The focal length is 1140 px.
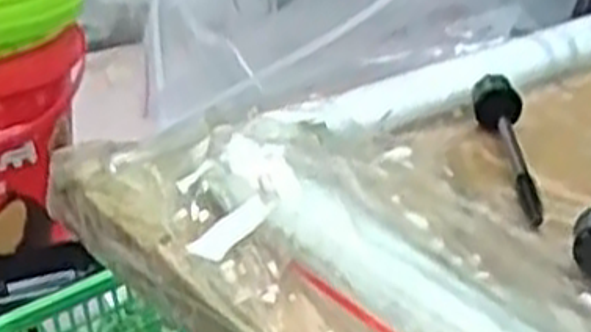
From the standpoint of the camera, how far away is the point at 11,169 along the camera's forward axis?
532mm

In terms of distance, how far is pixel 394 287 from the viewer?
27.0 cm

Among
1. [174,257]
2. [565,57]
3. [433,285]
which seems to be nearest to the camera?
[433,285]

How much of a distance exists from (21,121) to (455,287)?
1.049ft

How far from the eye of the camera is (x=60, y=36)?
0.538 meters

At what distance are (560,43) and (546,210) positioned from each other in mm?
119

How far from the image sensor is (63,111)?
54.8cm

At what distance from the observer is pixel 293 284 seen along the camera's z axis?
29.2 centimetres

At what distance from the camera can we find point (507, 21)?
1.650 ft

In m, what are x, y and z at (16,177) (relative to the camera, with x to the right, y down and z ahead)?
(-0.133, 0.005, 0.535)

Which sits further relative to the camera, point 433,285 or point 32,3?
point 32,3

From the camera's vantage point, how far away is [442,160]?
14.24 inches

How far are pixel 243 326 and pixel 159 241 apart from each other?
0.054m

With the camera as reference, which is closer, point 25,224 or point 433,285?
point 433,285

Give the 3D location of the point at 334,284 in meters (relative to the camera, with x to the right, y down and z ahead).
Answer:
(0.010, 0.029, 0.281)

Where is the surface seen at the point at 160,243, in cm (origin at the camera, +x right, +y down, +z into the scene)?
(-3.9, 2.2, 32.4)

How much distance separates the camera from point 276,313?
0.937ft

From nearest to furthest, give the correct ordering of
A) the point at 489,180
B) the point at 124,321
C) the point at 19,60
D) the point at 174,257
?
the point at 174,257 < the point at 489,180 < the point at 124,321 < the point at 19,60

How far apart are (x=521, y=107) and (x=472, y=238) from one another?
9.4 centimetres

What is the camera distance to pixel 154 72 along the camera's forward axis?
48.7 cm

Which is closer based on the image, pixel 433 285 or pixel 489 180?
pixel 433 285

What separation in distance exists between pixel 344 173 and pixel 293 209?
0.026 m

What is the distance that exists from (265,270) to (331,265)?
2.1 centimetres
